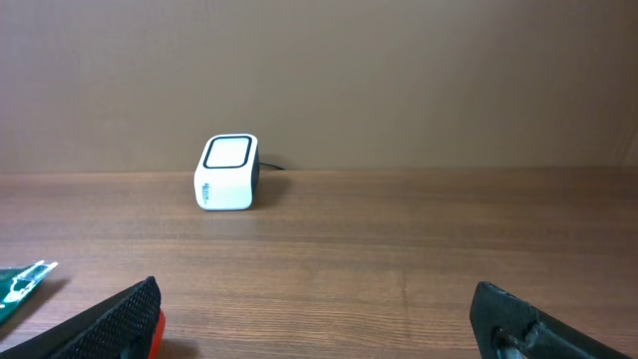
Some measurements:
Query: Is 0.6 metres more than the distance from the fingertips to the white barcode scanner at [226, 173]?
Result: yes
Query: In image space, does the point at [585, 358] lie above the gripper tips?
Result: no
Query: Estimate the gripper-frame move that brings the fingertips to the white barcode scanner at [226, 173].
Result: 0.139 metres to the left, 0.127 metres down, 0.380 metres forward
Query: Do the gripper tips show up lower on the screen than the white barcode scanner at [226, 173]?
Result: yes
